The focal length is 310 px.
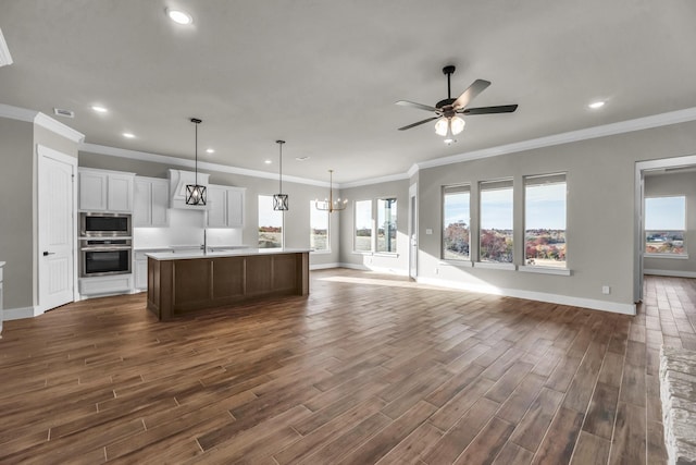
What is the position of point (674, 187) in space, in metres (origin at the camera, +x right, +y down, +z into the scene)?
(8.73, -1.19, 8.20)

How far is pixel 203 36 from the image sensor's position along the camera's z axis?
8.64ft

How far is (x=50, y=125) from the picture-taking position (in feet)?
15.5

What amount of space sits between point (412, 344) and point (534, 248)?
148 inches

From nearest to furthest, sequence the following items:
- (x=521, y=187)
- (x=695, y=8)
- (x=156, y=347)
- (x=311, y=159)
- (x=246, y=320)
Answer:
(x=695, y=8) < (x=156, y=347) < (x=246, y=320) < (x=521, y=187) < (x=311, y=159)

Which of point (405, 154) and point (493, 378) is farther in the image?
point (405, 154)

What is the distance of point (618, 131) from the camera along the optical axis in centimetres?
479

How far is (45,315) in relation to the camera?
455 centimetres

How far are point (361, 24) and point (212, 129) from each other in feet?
11.2

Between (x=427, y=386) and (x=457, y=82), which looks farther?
(x=457, y=82)

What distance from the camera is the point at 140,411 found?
2.16 m

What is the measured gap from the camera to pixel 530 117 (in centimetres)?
447

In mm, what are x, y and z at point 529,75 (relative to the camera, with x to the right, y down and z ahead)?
(1933, -1672, 3277)

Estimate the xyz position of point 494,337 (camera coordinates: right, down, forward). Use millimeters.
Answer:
(1756, 1253, 3686)

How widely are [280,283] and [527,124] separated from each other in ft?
16.5

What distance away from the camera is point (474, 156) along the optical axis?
6449 millimetres

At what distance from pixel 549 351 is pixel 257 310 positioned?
394 centimetres

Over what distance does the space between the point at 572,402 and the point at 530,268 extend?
386cm

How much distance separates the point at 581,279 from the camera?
5180 millimetres

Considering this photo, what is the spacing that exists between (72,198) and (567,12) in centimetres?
717

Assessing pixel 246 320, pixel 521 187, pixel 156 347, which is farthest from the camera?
pixel 521 187

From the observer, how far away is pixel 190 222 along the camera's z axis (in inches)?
282

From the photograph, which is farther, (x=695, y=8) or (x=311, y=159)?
(x=311, y=159)
